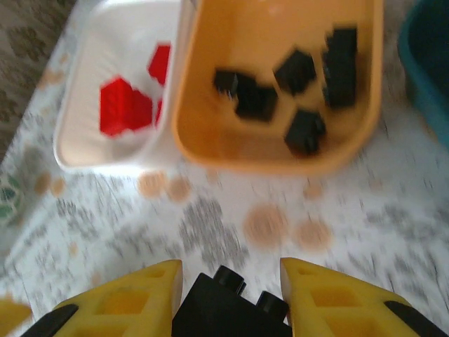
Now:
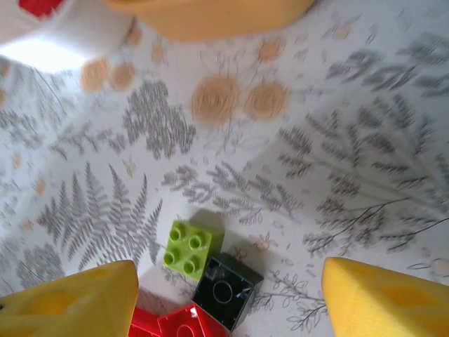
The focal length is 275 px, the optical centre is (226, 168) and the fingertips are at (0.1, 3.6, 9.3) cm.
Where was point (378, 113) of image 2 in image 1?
[412, 263]
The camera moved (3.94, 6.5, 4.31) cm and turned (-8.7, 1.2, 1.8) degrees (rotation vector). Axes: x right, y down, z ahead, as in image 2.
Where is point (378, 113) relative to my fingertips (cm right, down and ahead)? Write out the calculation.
Same point in image 1: (412, 263)
Lens distortion: small
Corrected for the turn = (412, 263) rotated by (8.7, -1.2, -1.8) degrees = (399, 212)
Shift in y = 212 - 113 = 99 px
Pixels from centre = 212 - 168 = 44 px
Depth = (focal length * move down - pixels from centre * move ahead) / shift = (275 * 6.5 - 44 * 4.31) / 99 = (1787.5 - 189.64) / 99 = 1597.86 / 99 = 16.1 cm
Right of the camera ≈ 9.0 cm
Down from the camera ≈ -3.3 cm
Offset = (right, down, depth) - fingertips = (9.0, -3.3, 16.1) - (0.1, 3.6, 9.3) = (8.9, -6.9, 6.8) cm
Between the fingers? no
